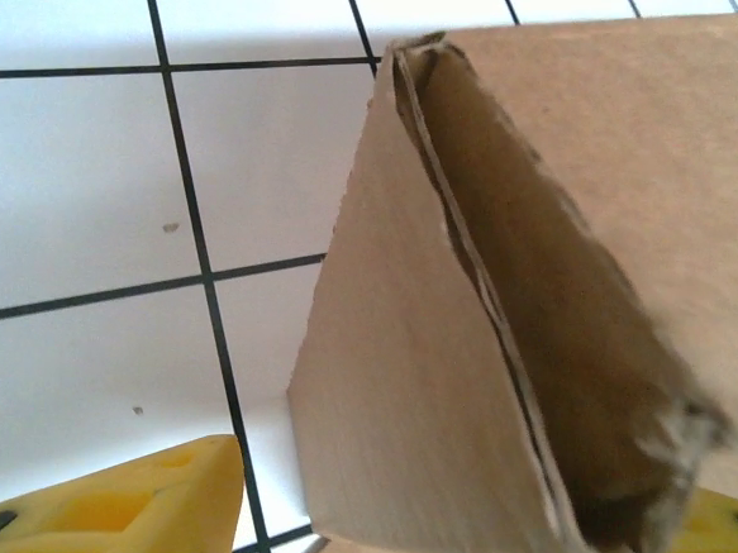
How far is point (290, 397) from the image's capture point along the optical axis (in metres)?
0.185

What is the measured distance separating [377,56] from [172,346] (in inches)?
6.90

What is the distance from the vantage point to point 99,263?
187mm

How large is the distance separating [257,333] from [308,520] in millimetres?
71

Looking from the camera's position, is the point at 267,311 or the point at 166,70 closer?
the point at 267,311

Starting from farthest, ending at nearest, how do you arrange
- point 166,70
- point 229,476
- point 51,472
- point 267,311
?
point 166,70, point 267,311, point 51,472, point 229,476

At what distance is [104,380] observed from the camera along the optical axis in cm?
17.5

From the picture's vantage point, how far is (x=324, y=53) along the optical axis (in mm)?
247

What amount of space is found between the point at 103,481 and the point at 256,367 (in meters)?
0.119

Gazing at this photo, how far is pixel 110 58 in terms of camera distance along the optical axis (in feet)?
0.705

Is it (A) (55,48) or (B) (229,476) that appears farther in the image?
(A) (55,48)

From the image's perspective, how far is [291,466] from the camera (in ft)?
0.602

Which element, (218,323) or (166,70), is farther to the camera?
(166,70)

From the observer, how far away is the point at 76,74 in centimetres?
20.8

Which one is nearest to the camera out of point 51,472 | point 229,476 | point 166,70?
point 229,476

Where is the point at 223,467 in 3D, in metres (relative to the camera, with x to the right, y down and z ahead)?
(-0.024, 0.032, 0.083)

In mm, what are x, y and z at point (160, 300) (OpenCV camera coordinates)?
(-79, 9, 189)

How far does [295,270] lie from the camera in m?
0.208

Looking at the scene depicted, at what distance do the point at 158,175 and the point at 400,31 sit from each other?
0.492ft

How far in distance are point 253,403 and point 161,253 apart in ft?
0.225

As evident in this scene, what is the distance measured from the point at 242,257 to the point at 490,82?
158 mm

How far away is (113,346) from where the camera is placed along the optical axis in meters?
0.179

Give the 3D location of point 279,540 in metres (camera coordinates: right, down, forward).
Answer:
(-0.032, 0.093, 0.174)
